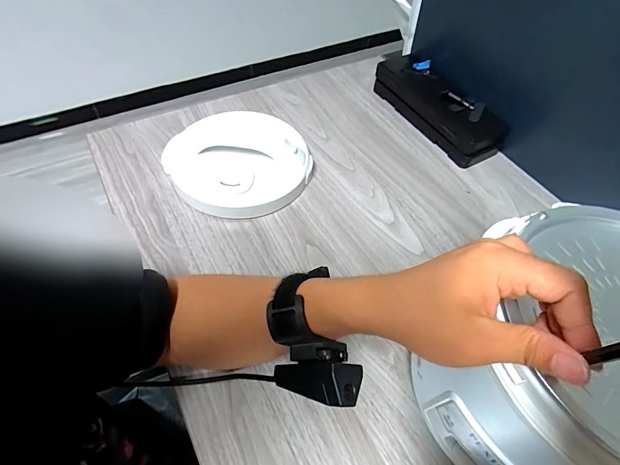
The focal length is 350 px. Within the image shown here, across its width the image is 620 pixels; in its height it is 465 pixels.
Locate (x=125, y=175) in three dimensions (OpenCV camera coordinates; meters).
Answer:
(-0.273, -0.085, 0.519)

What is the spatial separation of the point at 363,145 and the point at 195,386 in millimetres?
427

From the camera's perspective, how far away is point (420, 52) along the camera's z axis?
65.9cm

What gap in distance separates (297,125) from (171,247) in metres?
0.290

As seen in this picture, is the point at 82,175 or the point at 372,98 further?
the point at 82,175

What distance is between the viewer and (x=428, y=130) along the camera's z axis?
1.991ft

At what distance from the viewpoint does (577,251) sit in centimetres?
25.7

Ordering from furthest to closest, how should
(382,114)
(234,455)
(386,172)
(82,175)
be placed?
(82,175)
(382,114)
(386,172)
(234,455)

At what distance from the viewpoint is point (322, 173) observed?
0.538 metres

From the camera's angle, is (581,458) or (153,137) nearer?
(581,458)

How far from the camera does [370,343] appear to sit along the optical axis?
0.395 metres

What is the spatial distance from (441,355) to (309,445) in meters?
0.212

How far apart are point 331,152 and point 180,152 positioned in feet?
0.759

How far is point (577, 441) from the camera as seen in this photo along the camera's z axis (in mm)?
190

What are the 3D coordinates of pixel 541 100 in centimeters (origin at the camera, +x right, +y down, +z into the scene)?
(43.6, -24.9, 66.3)

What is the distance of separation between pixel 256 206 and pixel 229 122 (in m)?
0.158

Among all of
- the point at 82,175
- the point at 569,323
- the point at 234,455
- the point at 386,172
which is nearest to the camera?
the point at 569,323

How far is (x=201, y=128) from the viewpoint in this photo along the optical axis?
53.3cm

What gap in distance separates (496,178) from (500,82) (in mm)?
241

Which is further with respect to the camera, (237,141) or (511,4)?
(511,4)

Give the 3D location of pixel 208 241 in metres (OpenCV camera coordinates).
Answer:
(-0.132, 0.012, 0.457)

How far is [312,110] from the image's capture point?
0.616 m

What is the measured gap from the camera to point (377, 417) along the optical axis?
0.353 meters
